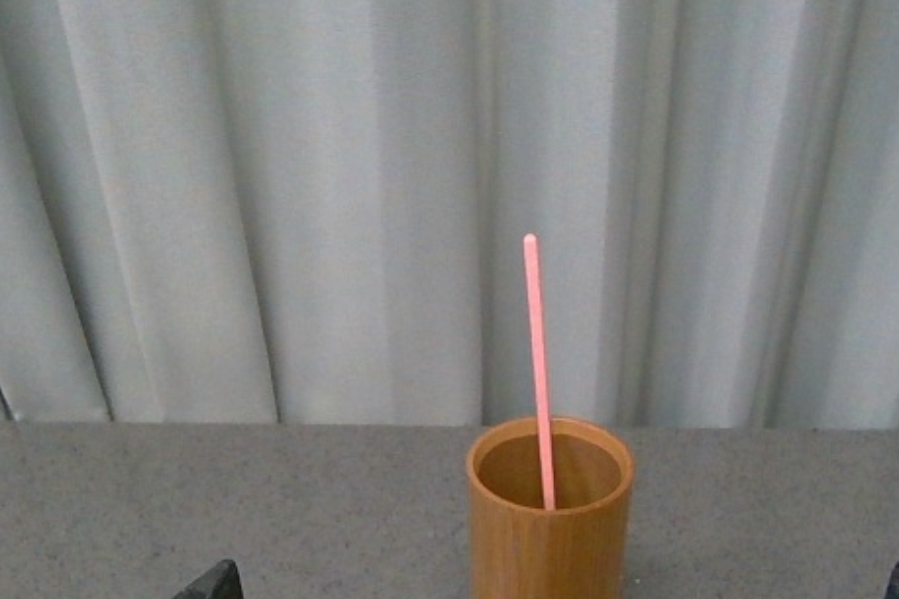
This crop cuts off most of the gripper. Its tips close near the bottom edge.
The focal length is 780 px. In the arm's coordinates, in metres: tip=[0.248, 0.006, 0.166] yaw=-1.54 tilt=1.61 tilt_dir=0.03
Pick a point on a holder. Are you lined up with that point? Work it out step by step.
Holder: at (548, 562)
Spot straight below the gripper: below the image
Gap right in the image ≈ 0.016 m
Gap up in the image ≈ 0.209 m
Image right, in the arm's axes = (cos(yaw), sin(yaw)) = (cos(-1.54), sin(-1.54)) = (0.031, -1.000)
Image up, in the arm's axes = (-sin(yaw), cos(yaw)) = (1.000, 0.031)
Move = gap right × image right + gap up × image up = 0.016 × (0.031, -1.000) + 0.209 × (1.000, 0.031) = (0.209, -0.010) m
Goal = tip + move = (0.248, 0.006) + (0.209, -0.010) = (0.457, -0.004) m
Length of the move = √(0.209² + (-0.010)²) = 0.209 m
Lined up (within 0.02 m)? 0.209 ≥ 0.02, so no
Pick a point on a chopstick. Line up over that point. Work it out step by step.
Chopstick: at (538, 368)
Spot straight below the gripper: below the image
Gap right in the image ≈ 0.016 m
Gap up in the image ≈ 0.294 m
Image right, in the arm's axes = (cos(yaw), sin(yaw)) = (cos(-1.54), sin(-1.54)) = (0.031, -1.000)
Image up, in the arm's axes = (-sin(yaw), cos(yaw)) = (1.000, 0.031)
Move = gap right × image right + gap up × image up = 0.016 × (0.031, -1.000) + 0.294 × (1.000, 0.031) = (0.294, -0.007) m
Goal = tip + move = (0.248, 0.006) + (0.294, -0.007) = (0.542, -0.001) m
Length of the move = √(0.294² + (-0.007)²) = 0.294 m
Already lined up (within 0.02 m)? 0.294 ≥ 0.02, so no
